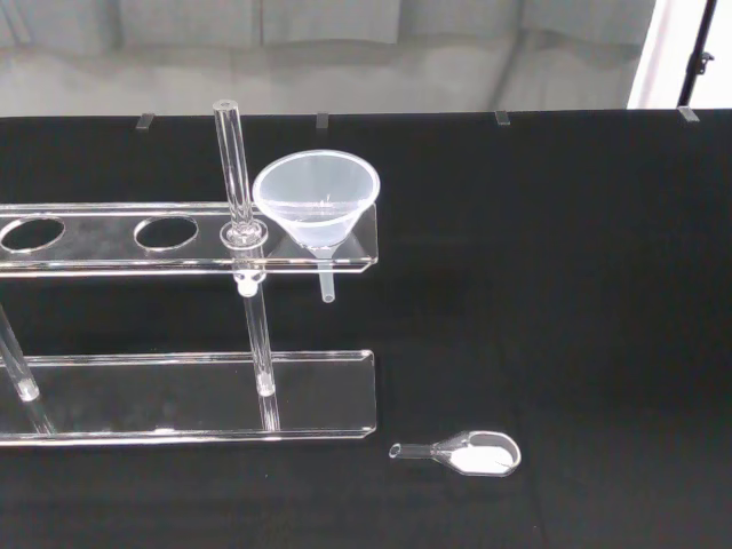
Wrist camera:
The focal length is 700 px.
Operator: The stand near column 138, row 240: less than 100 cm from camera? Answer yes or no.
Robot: yes
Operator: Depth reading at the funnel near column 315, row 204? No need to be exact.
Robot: 52 cm
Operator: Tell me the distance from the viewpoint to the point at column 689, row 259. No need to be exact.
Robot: 79 cm
